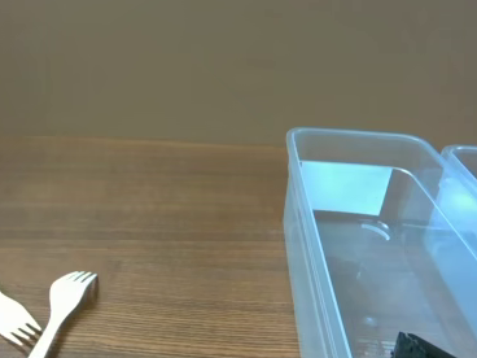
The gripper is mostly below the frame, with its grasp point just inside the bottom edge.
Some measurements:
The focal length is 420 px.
(1) Quick sanity check: is the white plastic fork at column 68, row 288 closer than 20 inches to the end effector tips?
Solution: yes
